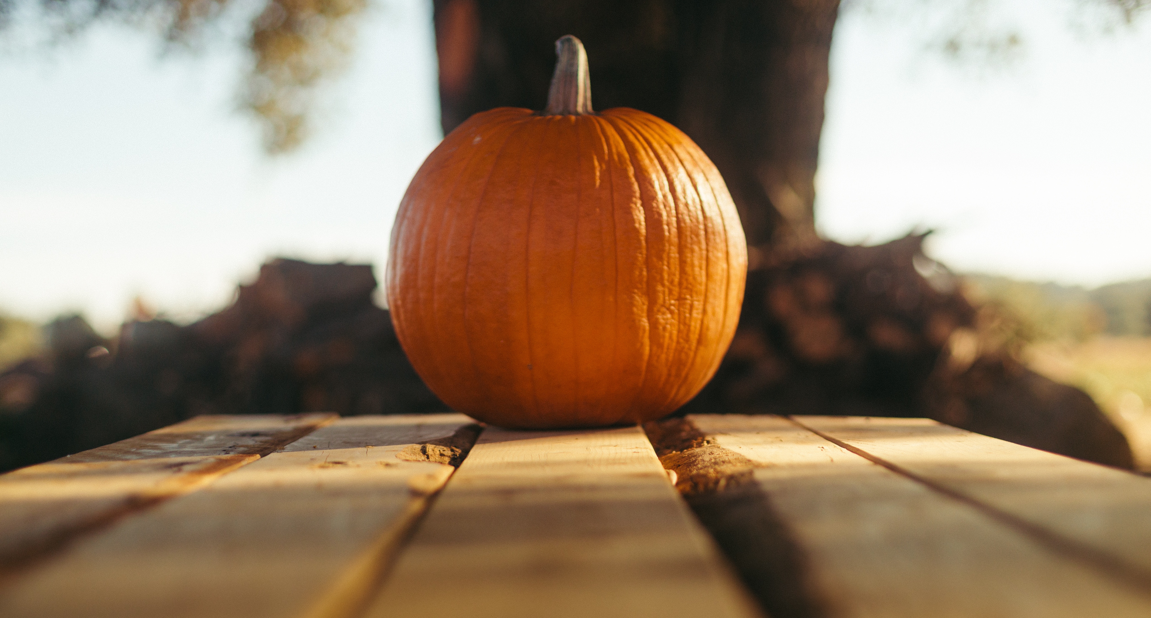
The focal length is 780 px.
**Question:** Give the depth of the pumpkin seen at [566, 264] relative to the camera. Give it in cm. A rough figure will do. Just the number.
**Answer:** 46

**Question:** From the viewpoint of this shot, is the pumpkin stem seen at [570, 81] under 25 centimetres away?
**Answer:** no

**Question:** Depth-wise, pixel [578, 20] or pixel [520, 331]: which comes first?
**Answer:** pixel [520, 331]

**Question:** So how far away from us is pixel [440, 331] in this picture? Give it in cm. A rough figure will do. Just the number.
**Answer:** 48

**Question:** How much distance separates the camera from pixel [591, 365]? Give it in cm. A rough figure will do. Just the number.
**Answer:** 47

**Question:** Pixel [578, 20] is how far from the pumpkin seen at [566, 264]? Give it in cm. A rough figure will do. Just the number.
**Answer:** 39

